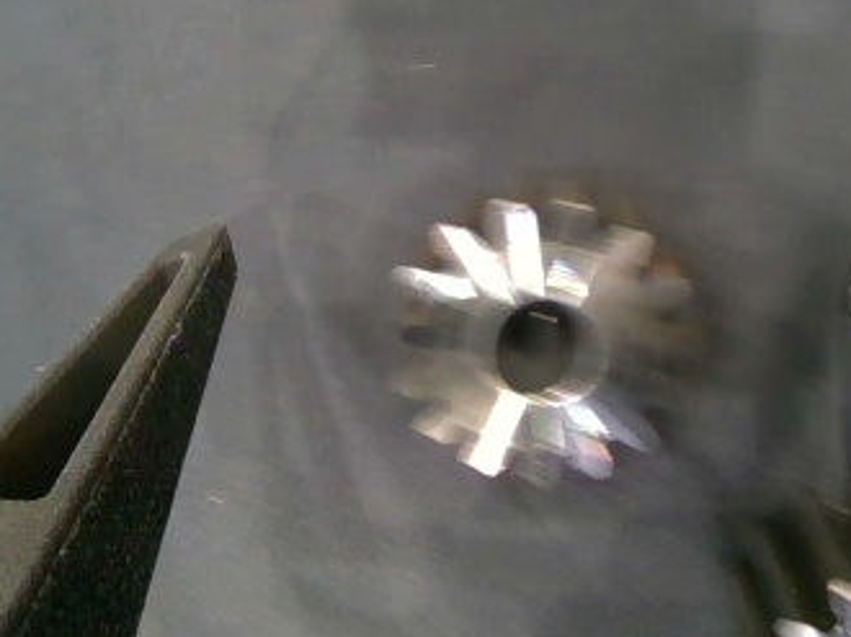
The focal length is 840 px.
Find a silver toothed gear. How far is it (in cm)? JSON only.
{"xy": [545, 308], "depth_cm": 11.8}
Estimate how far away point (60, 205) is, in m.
0.146
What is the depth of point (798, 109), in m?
0.133
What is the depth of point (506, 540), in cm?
15.8
